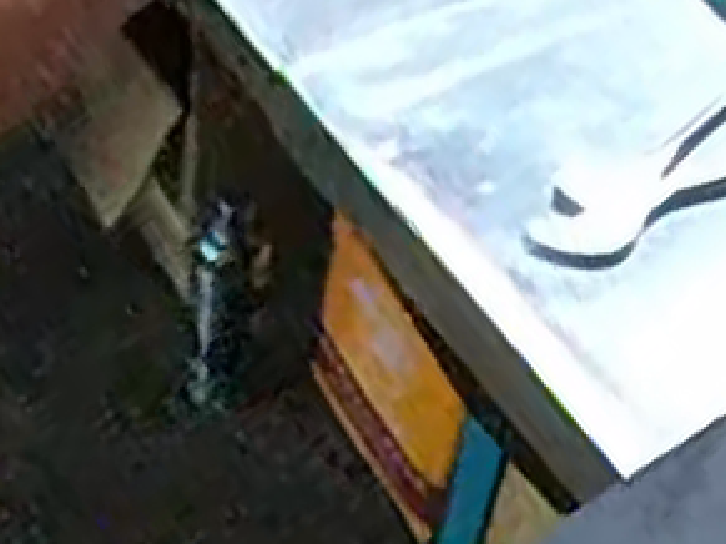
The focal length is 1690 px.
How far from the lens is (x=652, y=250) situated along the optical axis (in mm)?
787

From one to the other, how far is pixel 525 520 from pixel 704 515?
0.65m

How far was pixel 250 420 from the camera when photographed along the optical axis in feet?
4.65

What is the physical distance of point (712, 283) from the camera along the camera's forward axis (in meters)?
0.80

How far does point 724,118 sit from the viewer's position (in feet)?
2.69

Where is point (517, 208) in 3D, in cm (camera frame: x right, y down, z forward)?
(7.1, -2.9, 78.1)

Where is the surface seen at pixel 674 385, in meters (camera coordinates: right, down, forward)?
(0.147, 0.054, 0.801)

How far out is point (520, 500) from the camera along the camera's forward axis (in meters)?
1.18

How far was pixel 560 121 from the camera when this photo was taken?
2.658ft

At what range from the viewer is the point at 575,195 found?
2.588 feet

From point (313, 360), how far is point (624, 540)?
904 millimetres

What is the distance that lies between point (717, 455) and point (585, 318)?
0.791 feet

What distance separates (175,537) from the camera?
139.0cm

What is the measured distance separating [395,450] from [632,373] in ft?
2.11

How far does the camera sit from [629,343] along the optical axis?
0.79 m

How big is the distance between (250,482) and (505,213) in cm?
68.9

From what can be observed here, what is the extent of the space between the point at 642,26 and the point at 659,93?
0.04 metres

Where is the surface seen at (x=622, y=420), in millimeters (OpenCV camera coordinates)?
(124, 71, 812)
